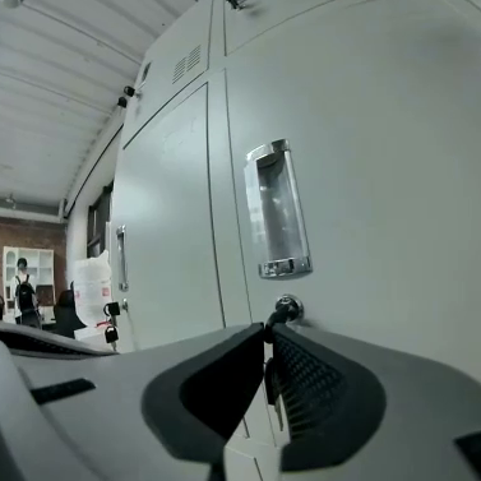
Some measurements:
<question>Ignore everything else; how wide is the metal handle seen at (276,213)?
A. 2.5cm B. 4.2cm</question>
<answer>B.</answer>
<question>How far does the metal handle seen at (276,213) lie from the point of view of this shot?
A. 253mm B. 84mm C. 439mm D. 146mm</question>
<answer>D.</answer>
